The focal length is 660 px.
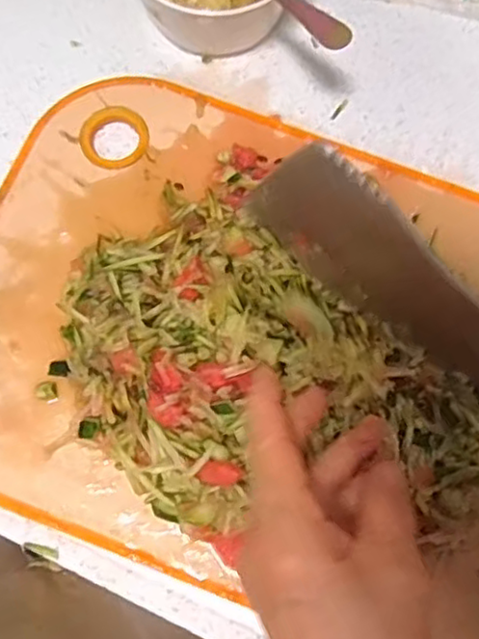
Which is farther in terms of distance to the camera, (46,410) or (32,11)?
(32,11)

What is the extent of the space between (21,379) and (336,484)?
0.193m

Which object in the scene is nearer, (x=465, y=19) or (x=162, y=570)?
(x=162, y=570)

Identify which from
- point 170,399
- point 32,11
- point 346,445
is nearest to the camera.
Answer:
point 346,445

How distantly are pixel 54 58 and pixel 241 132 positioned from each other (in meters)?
0.138

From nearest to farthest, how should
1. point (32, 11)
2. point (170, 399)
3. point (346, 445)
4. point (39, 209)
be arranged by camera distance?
point (346, 445)
point (170, 399)
point (39, 209)
point (32, 11)

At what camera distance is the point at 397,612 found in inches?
9.00

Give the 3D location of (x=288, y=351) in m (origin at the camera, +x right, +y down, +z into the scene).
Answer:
(0.027, 0.017, 0.355)

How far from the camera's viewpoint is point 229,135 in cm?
41.4

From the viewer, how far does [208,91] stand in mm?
431

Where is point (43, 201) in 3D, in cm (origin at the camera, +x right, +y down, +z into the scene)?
(-11.9, -7.2, 40.2)

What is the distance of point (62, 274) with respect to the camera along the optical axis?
39.2 cm

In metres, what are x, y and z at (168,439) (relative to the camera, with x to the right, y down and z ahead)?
(-0.037, 0.062, 0.346)

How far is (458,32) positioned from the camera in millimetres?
446

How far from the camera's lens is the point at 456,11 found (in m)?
0.447

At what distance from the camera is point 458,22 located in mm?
447

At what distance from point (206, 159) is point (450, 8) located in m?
0.205

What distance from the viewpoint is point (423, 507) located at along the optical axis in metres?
0.331

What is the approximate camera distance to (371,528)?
249mm

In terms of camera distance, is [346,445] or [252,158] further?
[252,158]

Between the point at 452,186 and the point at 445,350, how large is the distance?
0.561ft

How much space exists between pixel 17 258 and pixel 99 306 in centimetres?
6.2

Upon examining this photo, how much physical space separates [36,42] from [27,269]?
16.2 cm
